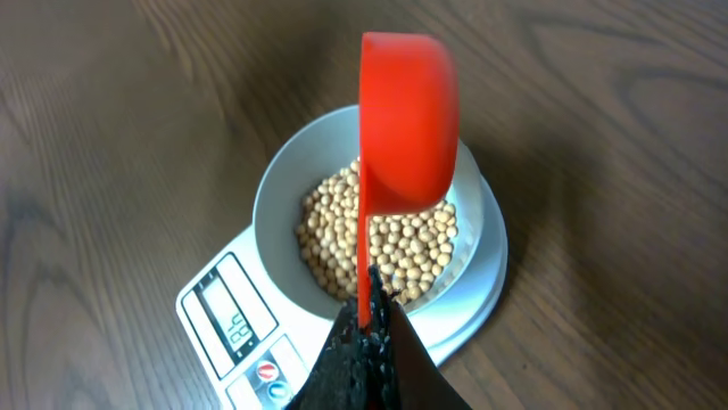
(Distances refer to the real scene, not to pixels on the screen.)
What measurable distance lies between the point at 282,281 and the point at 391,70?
0.403ft

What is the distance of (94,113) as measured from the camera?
1.295ft

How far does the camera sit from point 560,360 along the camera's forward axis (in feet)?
0.70

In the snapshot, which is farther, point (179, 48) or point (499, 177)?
point (179, 48)

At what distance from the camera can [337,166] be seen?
0.24 m

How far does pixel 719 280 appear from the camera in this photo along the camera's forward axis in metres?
0.21

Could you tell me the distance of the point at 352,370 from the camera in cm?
6.8

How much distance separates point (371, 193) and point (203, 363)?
21.0cm

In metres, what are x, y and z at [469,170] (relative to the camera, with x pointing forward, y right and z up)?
(0.180, 0.053, 0.016)

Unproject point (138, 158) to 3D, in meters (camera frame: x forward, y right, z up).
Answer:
(0.354, -0.215, 0.042)

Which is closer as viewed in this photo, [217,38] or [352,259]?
[352,259]

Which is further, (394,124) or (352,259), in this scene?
(352,259)

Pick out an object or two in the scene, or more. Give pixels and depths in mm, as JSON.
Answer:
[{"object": "red plastic scoop", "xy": [407, 125], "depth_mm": 103}]

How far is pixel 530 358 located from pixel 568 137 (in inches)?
6.04

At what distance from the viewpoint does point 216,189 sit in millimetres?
318

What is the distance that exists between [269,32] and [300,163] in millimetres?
226

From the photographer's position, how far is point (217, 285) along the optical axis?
0.26 m

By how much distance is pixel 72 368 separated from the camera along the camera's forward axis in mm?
286
